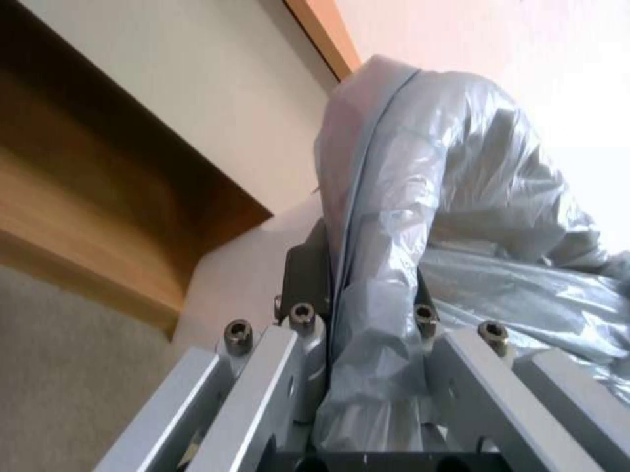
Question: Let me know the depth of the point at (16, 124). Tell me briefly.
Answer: Close to 0.414 m.

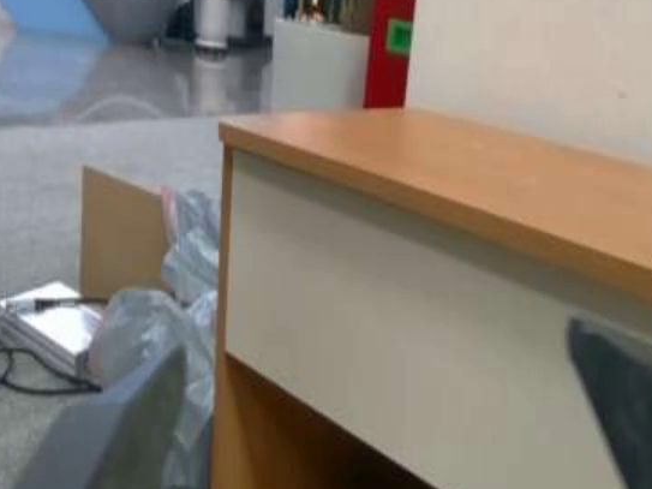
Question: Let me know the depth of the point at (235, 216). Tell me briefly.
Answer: Close to 0.538 m.

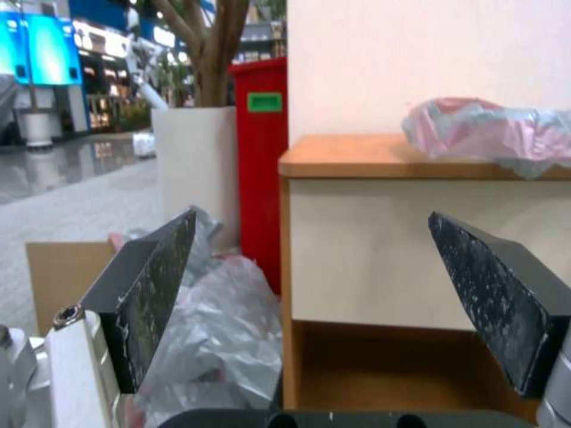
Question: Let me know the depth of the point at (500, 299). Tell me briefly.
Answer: Close to 0.087 m.

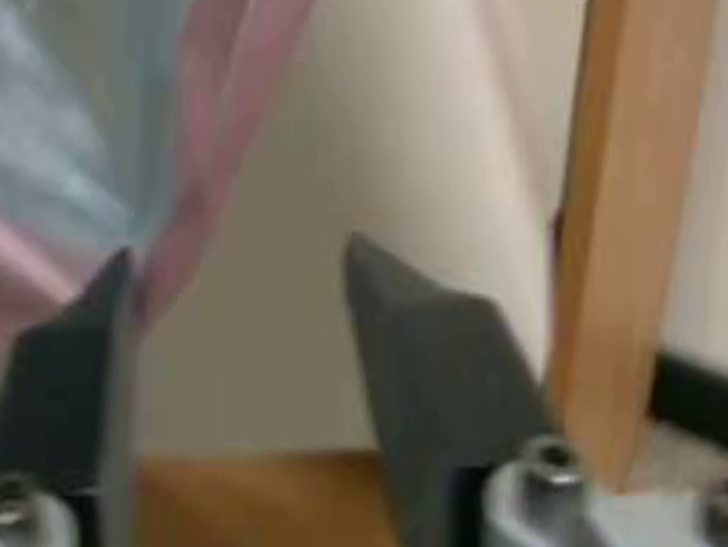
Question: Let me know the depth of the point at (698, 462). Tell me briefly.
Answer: Close to 0.788 m.

